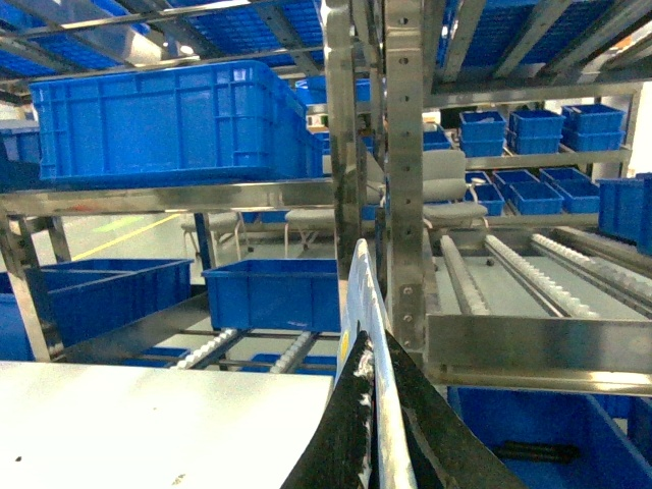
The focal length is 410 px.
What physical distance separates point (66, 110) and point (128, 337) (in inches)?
24.71

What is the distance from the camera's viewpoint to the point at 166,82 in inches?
24.59

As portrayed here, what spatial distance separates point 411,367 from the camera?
0.265 feet

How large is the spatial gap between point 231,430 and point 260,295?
0.600 m

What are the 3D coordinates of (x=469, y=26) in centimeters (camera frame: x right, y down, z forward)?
(25.2, -42.8, 77.9)

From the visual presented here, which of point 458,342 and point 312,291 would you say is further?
point 312,291

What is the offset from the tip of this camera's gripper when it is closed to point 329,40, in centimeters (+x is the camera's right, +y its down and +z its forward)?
(-1.7, -30.9, 45.5)

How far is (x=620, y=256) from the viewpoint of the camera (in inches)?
35.82

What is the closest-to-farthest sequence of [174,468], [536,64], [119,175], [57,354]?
[174,468]
[119,175]
[57,354]
[536,64]

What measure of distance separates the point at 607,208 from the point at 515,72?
45.5 centimetres

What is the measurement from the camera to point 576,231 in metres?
1.141

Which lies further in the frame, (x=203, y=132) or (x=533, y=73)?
(x=533, y=73)

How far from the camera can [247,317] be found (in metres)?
1.205

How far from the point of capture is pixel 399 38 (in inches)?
21.71

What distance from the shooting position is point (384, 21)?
556 millimetres

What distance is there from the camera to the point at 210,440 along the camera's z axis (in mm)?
586

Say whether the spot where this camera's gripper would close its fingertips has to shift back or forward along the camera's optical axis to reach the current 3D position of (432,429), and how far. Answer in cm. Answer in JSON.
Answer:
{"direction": "back", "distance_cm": 3.4}

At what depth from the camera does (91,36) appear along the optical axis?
0.950 m

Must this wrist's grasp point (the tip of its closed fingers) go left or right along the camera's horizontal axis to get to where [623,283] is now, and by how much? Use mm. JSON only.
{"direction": "right", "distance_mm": 528}

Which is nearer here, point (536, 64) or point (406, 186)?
point (406, 186)

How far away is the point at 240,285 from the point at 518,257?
739 millimetres

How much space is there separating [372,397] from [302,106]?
79.8 centimetres

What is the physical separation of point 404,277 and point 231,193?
0.301 m

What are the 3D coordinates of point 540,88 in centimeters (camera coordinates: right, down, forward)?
(56.6, -45.5, 113.7)

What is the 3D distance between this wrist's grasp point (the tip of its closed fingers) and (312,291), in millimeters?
1066

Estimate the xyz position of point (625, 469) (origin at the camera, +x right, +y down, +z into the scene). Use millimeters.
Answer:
(576, 435, 815)

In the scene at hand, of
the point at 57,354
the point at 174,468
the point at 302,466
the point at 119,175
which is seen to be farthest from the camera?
the point at 57,354
